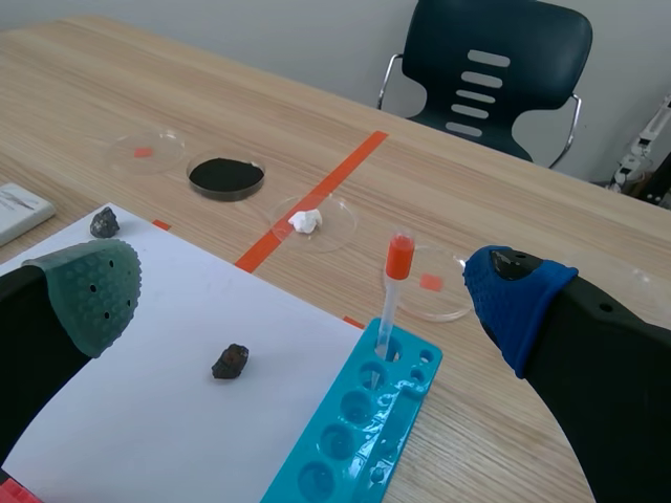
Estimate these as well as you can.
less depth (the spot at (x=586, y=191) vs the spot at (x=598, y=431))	The spot at (x=598, y=431)
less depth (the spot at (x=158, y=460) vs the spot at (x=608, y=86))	The spot at (x=158, y=460)
